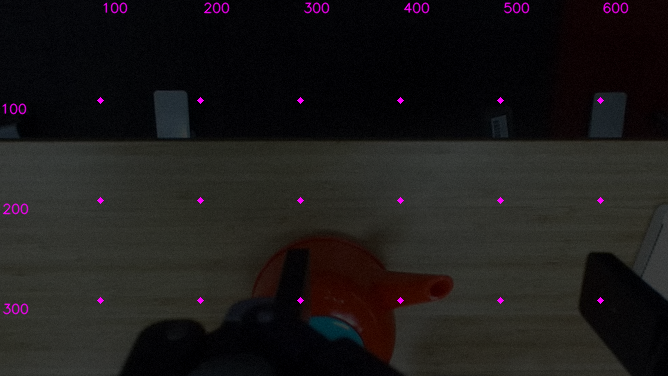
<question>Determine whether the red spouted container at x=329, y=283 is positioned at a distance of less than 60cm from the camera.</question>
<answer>Yep.</answer>
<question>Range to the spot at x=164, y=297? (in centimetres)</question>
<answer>Approx. 40.8cm.</answer>
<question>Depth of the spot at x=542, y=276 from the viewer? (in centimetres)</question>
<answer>Approx. 39.7cm.</answer>
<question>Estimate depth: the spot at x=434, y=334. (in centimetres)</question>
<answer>Approx. 41.1cm.</answer>
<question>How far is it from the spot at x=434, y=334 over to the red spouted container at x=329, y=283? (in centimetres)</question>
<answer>Approx. 13.7cm.</answer>
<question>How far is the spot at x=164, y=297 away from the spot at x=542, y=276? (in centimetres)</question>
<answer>Approx. 30.5cm.</answer>
